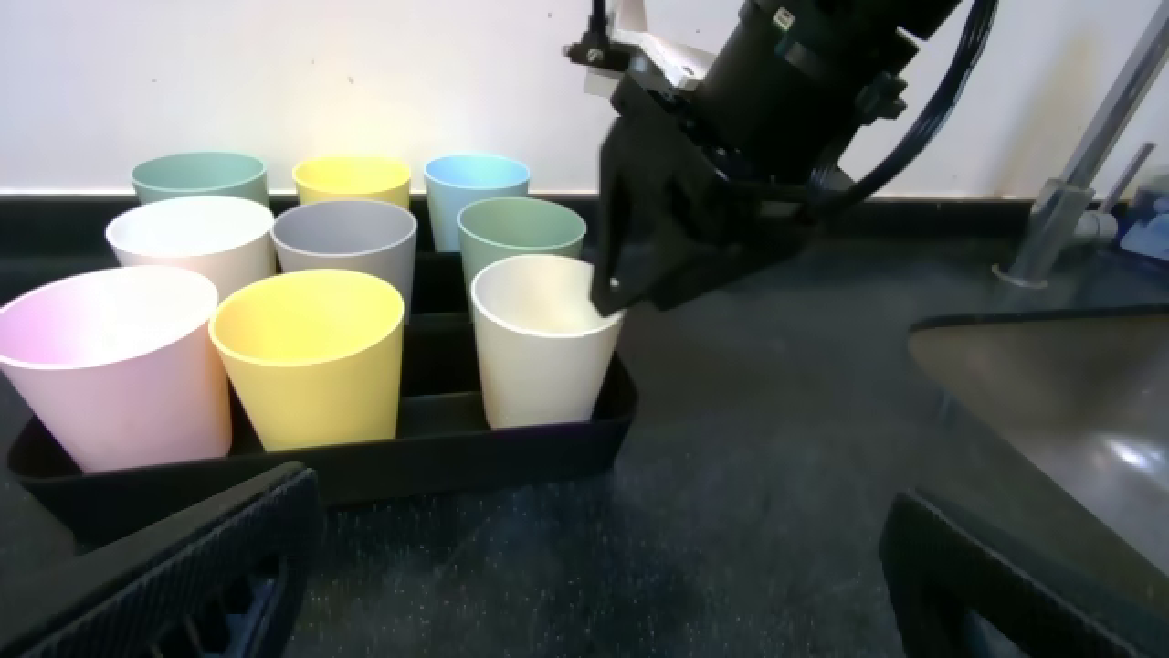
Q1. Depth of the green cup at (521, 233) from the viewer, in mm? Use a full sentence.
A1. Seen from the camera, the green cup at (521, 233) lies at a depth of 386 mm.

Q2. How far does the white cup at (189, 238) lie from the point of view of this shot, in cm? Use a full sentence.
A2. Along the camera's viewing axis, the white cup at (189, 238) is 32.4 cm out.

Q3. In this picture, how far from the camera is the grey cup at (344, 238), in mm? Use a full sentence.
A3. In this image, the depth of the grey cup at (344, 238) is roughly 347 mm.

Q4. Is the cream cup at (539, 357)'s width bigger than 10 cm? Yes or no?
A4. No

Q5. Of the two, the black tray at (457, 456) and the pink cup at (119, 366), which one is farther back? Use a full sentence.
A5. Measured from the camera, the farther of the black tray at (457, 456) and the pink cup at (119, 366) is the black tray.

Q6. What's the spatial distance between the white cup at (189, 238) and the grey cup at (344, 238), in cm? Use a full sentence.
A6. As the crow flies, the white cup at (189, 238) to the grey cup at (344, 238) is 8.1 cm.

